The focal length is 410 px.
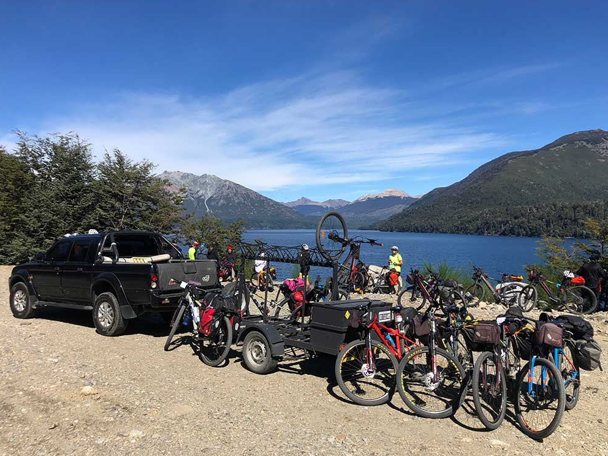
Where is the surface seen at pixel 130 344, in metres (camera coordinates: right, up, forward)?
(-3.31, -2.23, 7.82)

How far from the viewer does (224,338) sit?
6846 millimetres

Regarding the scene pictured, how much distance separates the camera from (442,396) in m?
5.40

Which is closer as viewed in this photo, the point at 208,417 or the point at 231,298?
the point at 208,417

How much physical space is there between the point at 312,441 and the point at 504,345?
7.86 feet

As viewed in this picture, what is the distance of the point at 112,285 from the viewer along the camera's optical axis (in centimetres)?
814

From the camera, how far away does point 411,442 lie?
423 centimetres

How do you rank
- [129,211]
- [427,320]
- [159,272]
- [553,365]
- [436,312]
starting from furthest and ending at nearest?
[129,211], [436,312], [159,272], [427,320], [553,365]

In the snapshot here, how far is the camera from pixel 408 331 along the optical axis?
17.9 ft

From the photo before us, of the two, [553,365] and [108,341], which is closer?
[553,365]

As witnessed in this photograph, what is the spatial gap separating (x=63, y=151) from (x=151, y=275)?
2080 centimetres

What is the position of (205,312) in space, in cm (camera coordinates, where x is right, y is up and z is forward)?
(-167, -142, 693)

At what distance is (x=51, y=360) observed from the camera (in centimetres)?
664

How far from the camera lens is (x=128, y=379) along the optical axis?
5918mm

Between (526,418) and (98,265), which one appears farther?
(98,265)

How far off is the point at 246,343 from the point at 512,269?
35732mm

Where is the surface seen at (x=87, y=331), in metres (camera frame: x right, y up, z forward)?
(-4.62, -2.21, 8.77)

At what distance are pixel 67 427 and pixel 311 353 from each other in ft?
11.3

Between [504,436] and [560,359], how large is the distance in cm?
114

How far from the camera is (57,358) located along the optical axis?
6731 millimetres

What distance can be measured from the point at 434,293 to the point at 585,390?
5472 millimetres

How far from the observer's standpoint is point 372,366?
528 cm

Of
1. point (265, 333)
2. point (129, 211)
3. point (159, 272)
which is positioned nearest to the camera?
point (265, 333)
